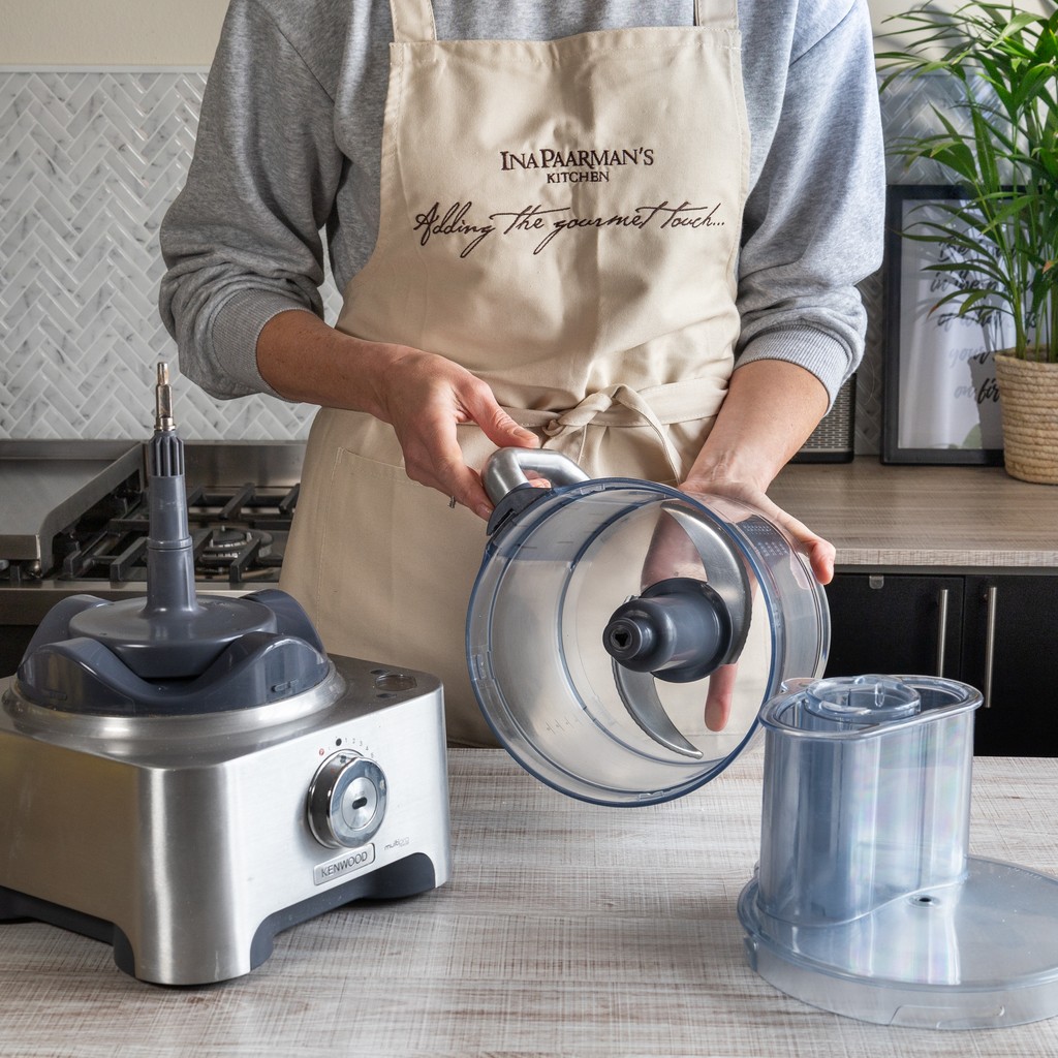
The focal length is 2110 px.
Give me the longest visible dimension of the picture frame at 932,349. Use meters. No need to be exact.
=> ~0.3 meters
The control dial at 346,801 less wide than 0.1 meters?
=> yes
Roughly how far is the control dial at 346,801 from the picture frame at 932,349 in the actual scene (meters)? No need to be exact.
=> ~1.5 meters
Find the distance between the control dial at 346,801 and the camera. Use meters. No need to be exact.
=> ~1.1 meters
